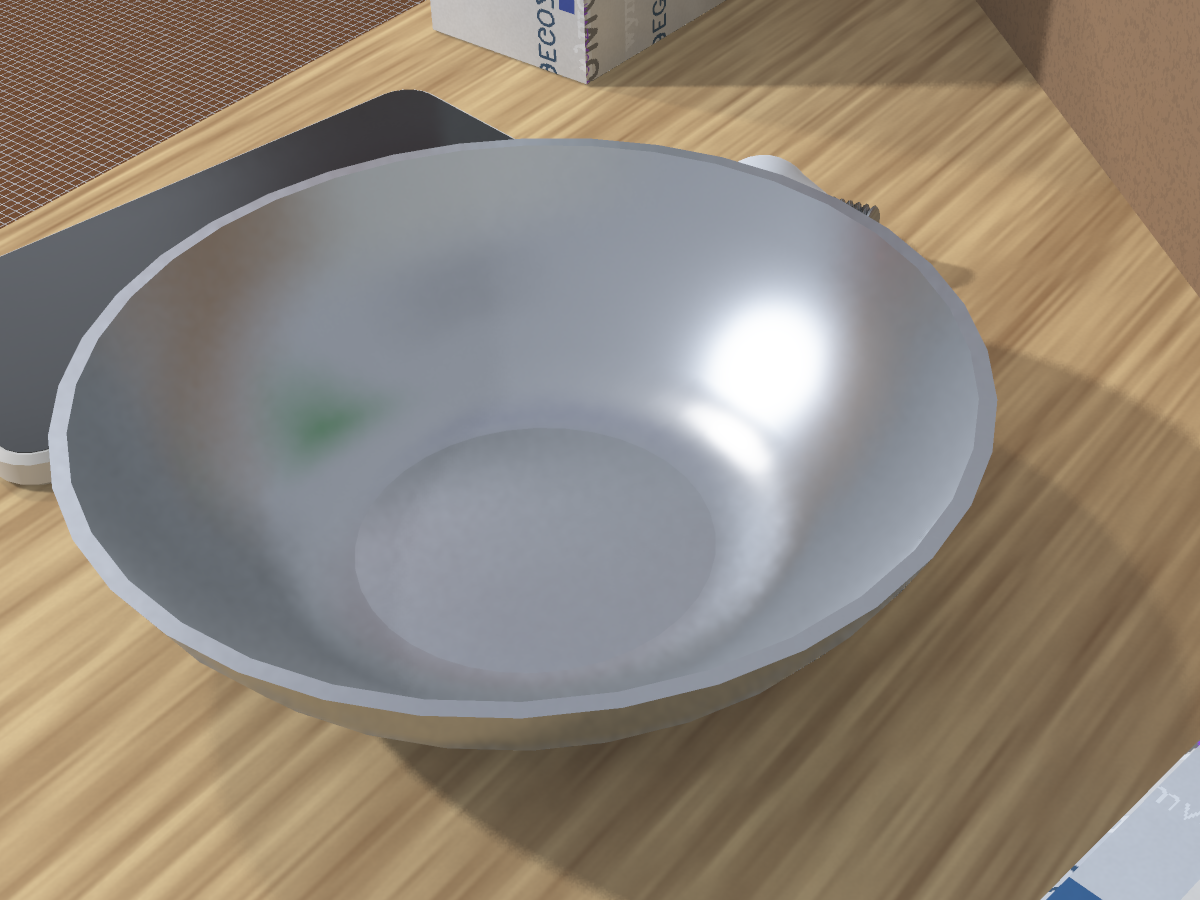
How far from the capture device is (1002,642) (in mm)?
303

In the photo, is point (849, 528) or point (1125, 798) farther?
point (849, 528)

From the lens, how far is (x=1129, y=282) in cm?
38.8

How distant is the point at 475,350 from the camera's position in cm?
35.5

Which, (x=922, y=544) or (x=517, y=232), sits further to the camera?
(x=517, y=232)

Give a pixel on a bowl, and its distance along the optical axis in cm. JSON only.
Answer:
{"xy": [523, 438], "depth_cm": 34.4}

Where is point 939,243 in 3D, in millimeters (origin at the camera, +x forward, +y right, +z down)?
(403, 80, -48)

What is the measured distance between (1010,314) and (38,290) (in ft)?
0.71

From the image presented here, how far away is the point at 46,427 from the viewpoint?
0.34m

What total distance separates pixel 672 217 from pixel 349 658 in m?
0.12

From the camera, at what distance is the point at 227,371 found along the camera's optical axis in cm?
33.0

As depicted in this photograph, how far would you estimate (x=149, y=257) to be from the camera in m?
0.39

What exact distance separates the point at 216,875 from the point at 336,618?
5.3 centimetres

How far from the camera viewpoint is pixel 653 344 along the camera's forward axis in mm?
352

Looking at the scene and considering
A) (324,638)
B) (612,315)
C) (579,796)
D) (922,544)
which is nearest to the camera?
(922,544)

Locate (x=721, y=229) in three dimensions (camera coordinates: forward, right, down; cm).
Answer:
(34.8, 2.5, -4.5)

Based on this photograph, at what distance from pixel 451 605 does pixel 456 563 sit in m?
0.01

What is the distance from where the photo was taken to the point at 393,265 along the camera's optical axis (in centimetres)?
35.3
